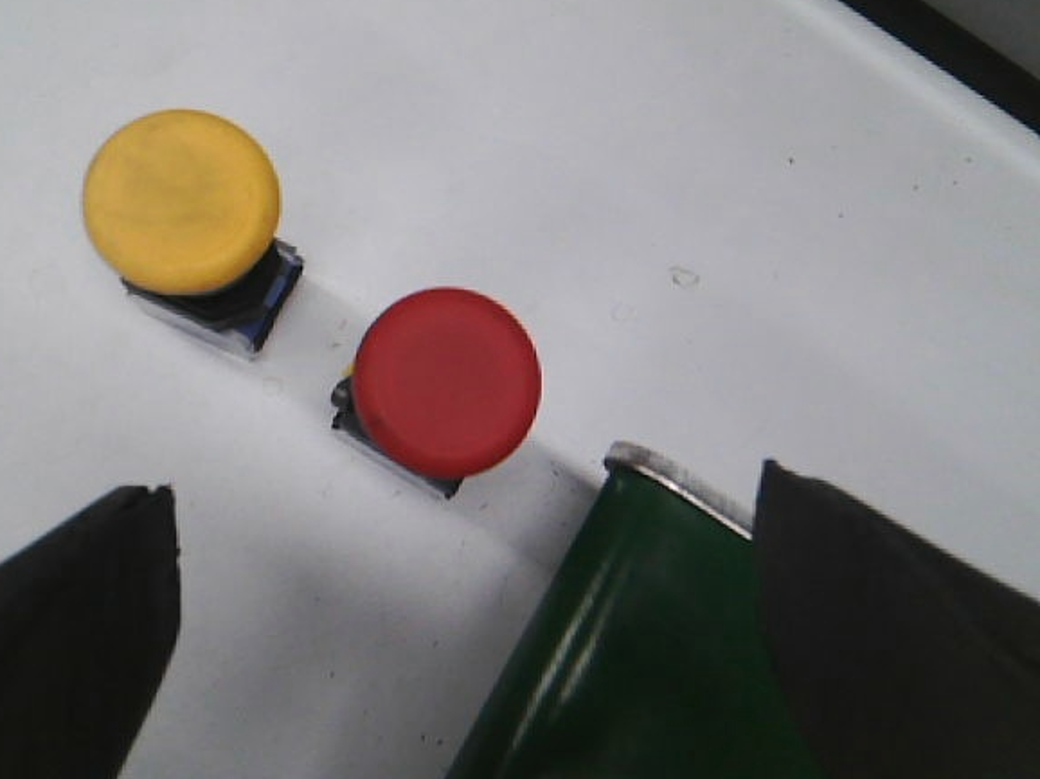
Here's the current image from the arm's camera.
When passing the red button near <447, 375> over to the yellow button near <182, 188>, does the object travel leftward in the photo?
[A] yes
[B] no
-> A
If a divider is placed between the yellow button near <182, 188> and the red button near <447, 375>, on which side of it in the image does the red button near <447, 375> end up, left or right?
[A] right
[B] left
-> A
